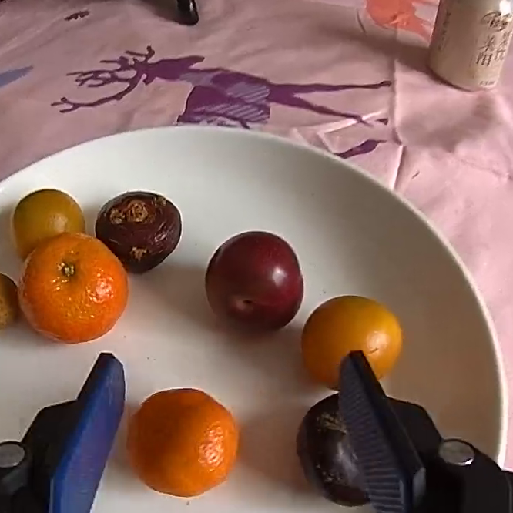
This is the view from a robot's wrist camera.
Of the two objects the red plum seen at (253, 282) and the drink can seen at (474, 29), which is shorter lengthwise in real life?
Answer: The red plum
which way would the white plate seen at (427, 236) have to go, left or right, to be in the middle of the frame horizontally?
Answer: Left
The drink can seen at (474, 29) is the goal; which way does the red plum seen at (253, 282) move relative to the camera: farther or closer?
Answer: Farther
